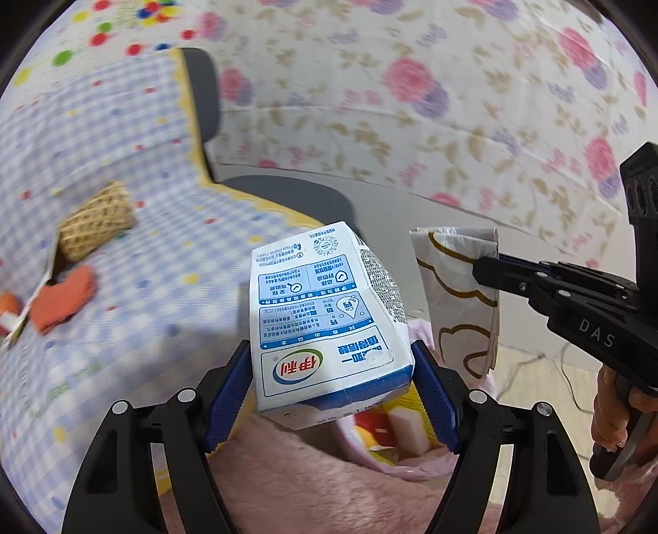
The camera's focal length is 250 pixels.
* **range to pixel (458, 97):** 37.8 cm
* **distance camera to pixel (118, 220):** 29.0 cm
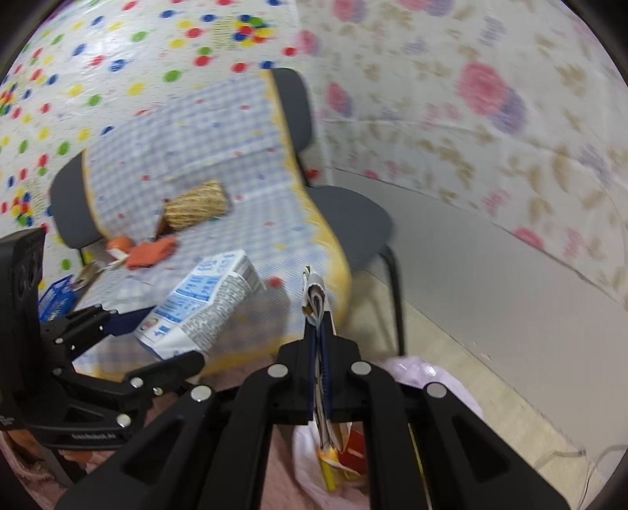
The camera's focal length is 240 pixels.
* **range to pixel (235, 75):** 57.1 cm
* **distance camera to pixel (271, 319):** 29.0 cm
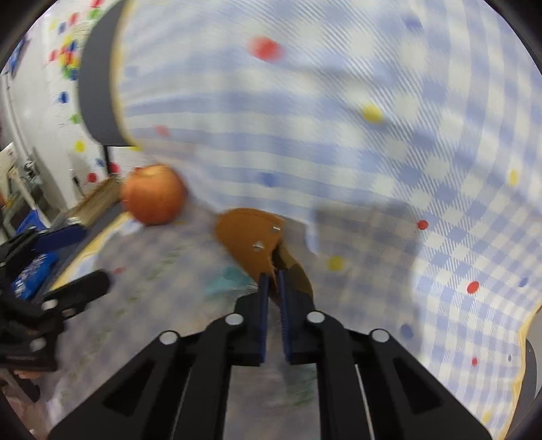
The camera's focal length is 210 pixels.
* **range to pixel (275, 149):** 14.3 cm
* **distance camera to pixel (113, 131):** 21.6 cm
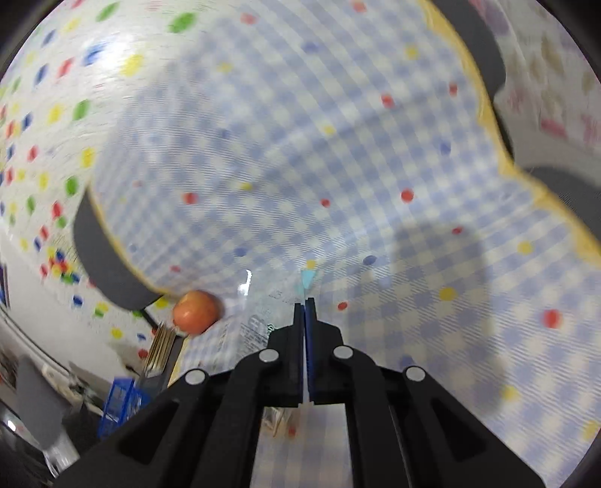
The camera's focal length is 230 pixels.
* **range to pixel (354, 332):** 18.7 cm
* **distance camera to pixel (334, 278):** 25.1 cm
